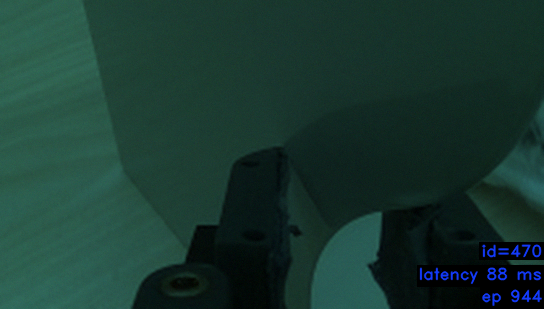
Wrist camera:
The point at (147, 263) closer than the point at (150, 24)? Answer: No.
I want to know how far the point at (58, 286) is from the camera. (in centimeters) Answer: 18.8 centimetres.
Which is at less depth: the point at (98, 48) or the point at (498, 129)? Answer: The point at (498, 129).
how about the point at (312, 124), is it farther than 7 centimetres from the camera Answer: Yes.
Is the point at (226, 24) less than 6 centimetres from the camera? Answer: No.
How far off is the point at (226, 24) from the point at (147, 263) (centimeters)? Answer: 11.2 centimetres.
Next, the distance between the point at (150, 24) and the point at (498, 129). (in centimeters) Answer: 10.5 centimetres.
